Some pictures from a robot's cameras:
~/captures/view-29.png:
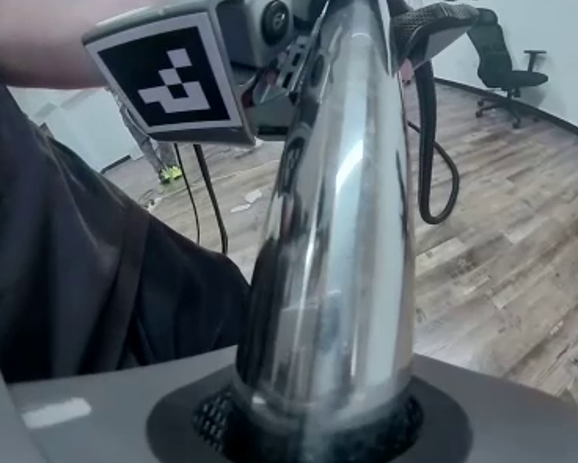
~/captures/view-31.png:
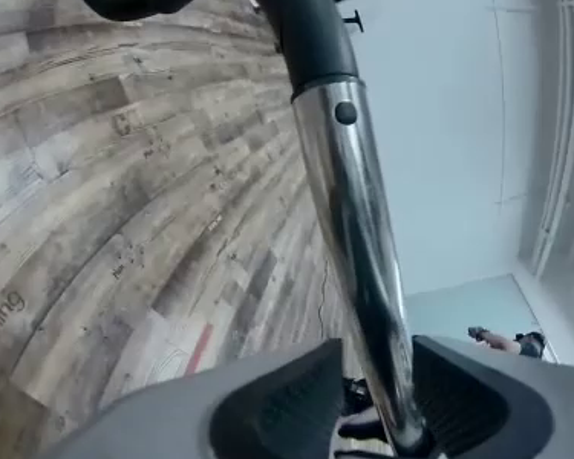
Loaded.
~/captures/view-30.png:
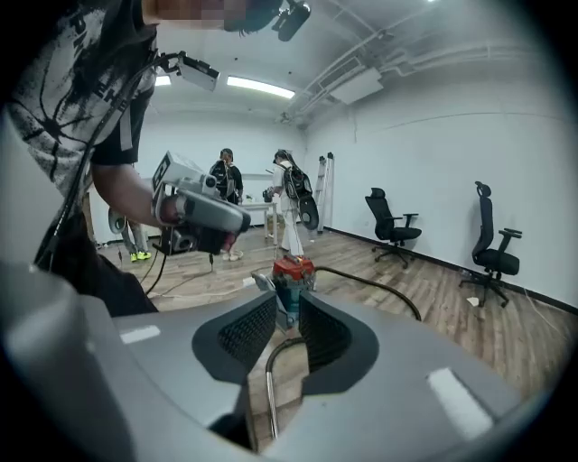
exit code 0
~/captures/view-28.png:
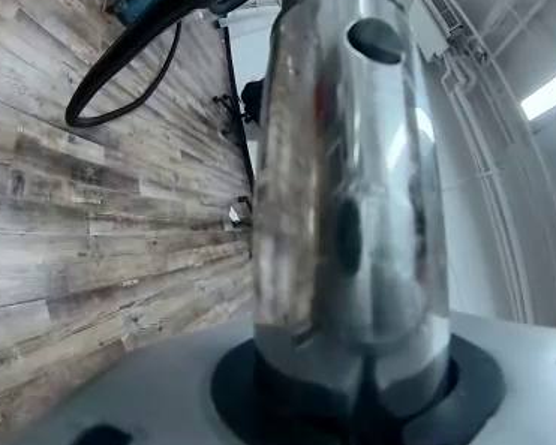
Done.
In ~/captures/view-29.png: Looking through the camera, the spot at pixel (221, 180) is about 6.8 feet away.
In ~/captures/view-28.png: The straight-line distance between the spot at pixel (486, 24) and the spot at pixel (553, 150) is 5.7 feet.
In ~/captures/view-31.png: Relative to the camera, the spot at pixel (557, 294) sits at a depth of 5.7 feet.
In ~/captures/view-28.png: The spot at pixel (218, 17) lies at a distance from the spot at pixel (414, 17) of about 9.5 feet.
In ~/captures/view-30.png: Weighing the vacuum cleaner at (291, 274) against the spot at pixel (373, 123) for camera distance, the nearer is the vacuum cleaner at (291, 274).
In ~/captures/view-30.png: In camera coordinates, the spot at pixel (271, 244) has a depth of 7.2 feet.
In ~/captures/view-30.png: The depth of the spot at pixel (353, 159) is 8.1 feet.
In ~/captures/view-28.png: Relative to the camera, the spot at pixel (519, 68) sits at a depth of 3.9 feet.
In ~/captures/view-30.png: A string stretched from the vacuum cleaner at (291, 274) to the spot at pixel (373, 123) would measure 9.5 feet.
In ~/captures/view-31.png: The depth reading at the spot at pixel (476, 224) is 8.2 feet.
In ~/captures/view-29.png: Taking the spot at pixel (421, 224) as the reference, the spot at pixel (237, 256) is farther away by 0.8 feet.
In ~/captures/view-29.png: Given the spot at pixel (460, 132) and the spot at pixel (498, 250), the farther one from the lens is the spot at pixel (460, 132).
